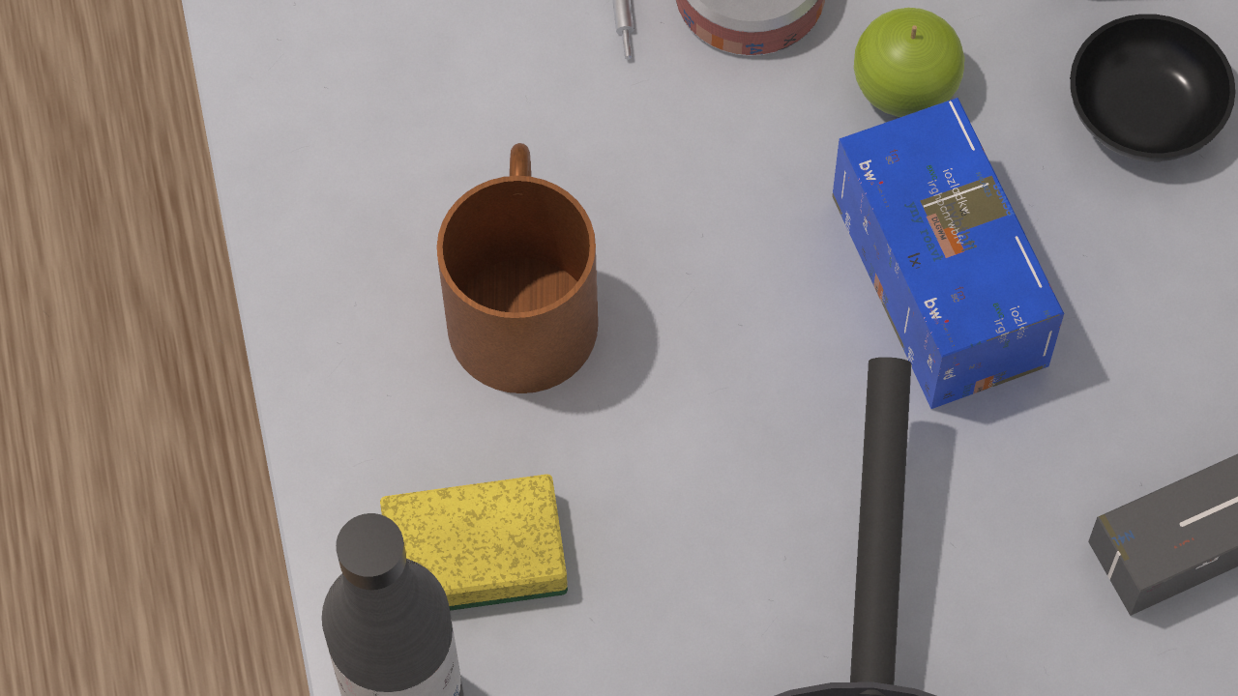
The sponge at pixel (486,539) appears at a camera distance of 1.60 meters.
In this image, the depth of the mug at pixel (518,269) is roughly 1.69 meters.
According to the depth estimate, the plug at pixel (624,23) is 1.74 meters from the camera.
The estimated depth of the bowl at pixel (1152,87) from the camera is 1.73 meters.
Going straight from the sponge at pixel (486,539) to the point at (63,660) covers 0.95 meters.
